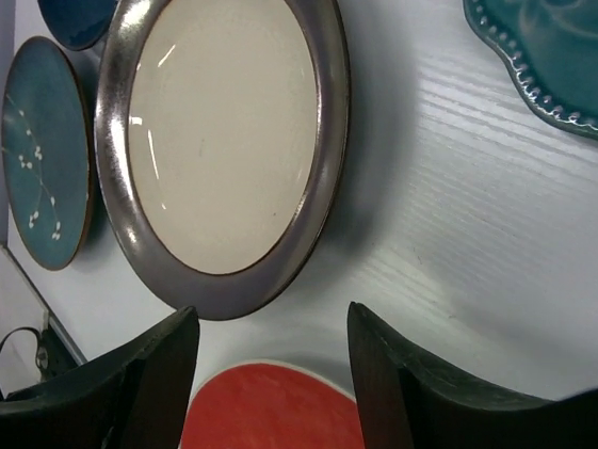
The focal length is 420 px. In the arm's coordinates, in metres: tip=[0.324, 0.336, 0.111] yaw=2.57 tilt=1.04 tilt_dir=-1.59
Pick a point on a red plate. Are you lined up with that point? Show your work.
Red plate: at (272, 443)
Where the gripper would land if lowered straight down: (377, 292)
Offset right in the image ≈ -0.074 m
Offset up in the image ≈ -0.099 m
Image right, in the arm's axes = (cos(yaw), sin(yaw)) = (cos(2.57), sin(2.57)) = (-0.841, 0.541)
Image up, in the arm's axes = (-sin(yaw), cos(yaw)) = (-0.541, -0.841)
Move = offset right * image right + offset up * image up = -0.074 * (-0.841, 0.541) + (-0.099) * (-0.541, -0.841) = (0.116, 0.043) m
Goal = tip + move = (0.324, 0.336) + (0.116, 0.043) = (0.440, 0.379) m
Distance to move = sqrt(0.116^2 + 0.043^2) = 0.124 m
Lined up (within 0.02 m)? 0.124 >= 0.02, so no
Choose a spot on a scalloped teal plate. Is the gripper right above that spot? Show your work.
Scalloped teal plate: at (561, 48)
Where the gripper would land if lowered straight down: (377, 292)
Offset right in the image ≈ 0.078 m
Offset up in the image ≈ 0.084 m
Image right, in the arm's axes = (cos(yaw), sin(yaw)) = (cos(2.57), sin(2.57)) = (-0.841, 0.541)
Image up, in the arm's axes = (-sin(yaw), cos(yaw)) = (-0.541, -0.841)
Move = offset right * image right + offset up * image up = 0.078 * (-0.841, 0.541) + 0.084 * (-0.541, -0.841) = (-0.111, -0.028) m
Goal = tip + move = (0.324, 0.336) + (-0.111, -0.028) = (0.213, 0.308) m
Distance to move = sqrt((-0.111)^2 + (-0.028)^2) = 0.114 m
Lined up (within 0.02 m)? 0.114 >= 0.02, so no
